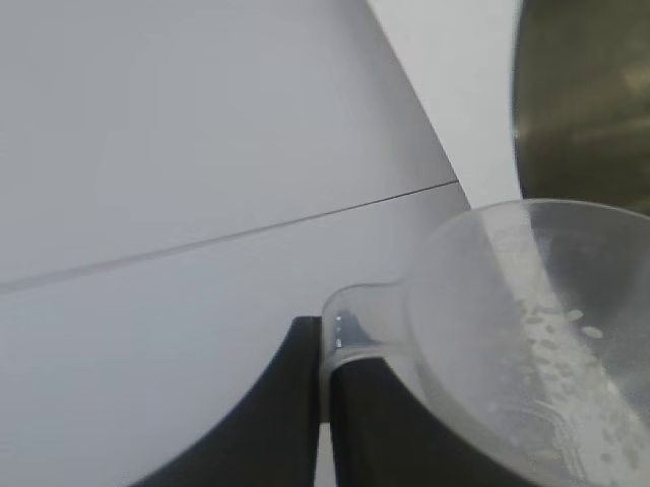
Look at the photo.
Q1. Which is the more faraway one, the surface at (132, 445) or the surface at (45, 134)?
(a) the surface at (45, 134)
(b) the surface at (132, 445)
A1. a

Q2. Say how far the surface at (226, 272) is from the surface at (45, 134).
(a) 409 millimeters
(b) 201 millimeters
(c) 286 millimeters
A2. b

Q3. Is the surface at (226, 272) nearer than 700 millimeters to the camera or not?
(a) Yes
(b) No
A3. a

